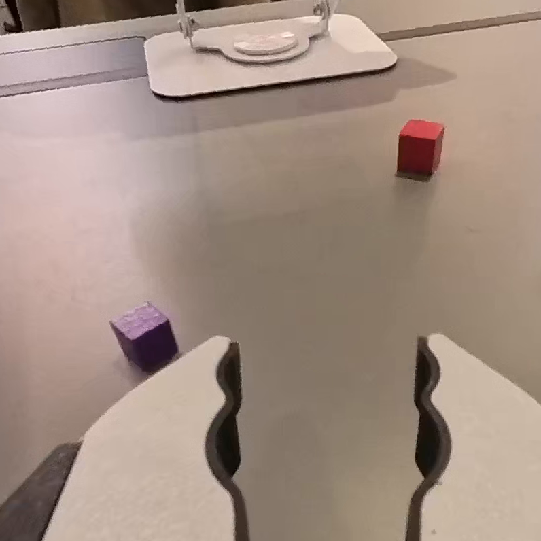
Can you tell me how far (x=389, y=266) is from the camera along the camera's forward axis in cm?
30.8

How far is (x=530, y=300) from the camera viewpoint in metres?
0.27

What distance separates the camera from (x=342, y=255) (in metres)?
0.32

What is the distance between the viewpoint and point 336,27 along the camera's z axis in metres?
0.63

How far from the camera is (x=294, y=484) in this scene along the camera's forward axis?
0.20 m

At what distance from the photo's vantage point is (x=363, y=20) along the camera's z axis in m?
0.66

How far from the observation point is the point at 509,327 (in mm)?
259

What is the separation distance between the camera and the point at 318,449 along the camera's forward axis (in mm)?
215
